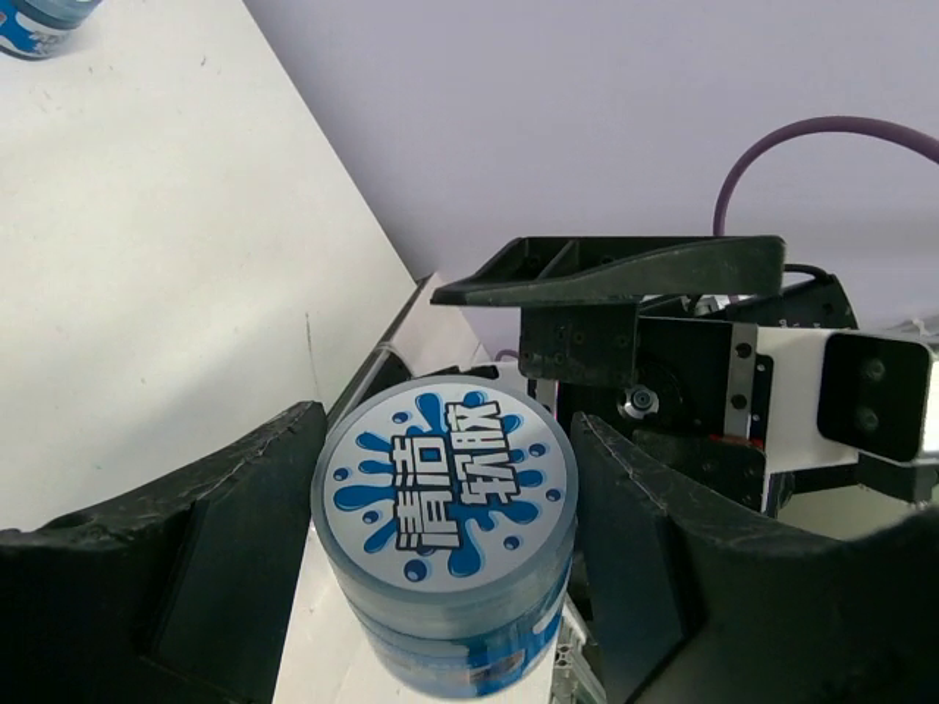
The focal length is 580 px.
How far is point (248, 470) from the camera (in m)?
0.099
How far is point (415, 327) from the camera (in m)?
0.738
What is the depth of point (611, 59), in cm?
61.7
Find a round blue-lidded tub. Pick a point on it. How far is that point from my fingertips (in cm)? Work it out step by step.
Where the fingertips would meet: at (446, 421), depth: about 14.9 cm
Round blue-lidded tub: at (445, 484), depth: about 13.5 cm
Ahead = object depth - fingertip depth = 13.5 - 14.9 = -1.4 cm
Right of the fingertips: about 0.0 cm
Down from the fingertips: about 1.3 cm
Distance = sqrt(ahead^2 + right^2 + down^2) = sqrt((-1.4)^2 + 0.0^2 + 1.3^2) = 1.9 cm
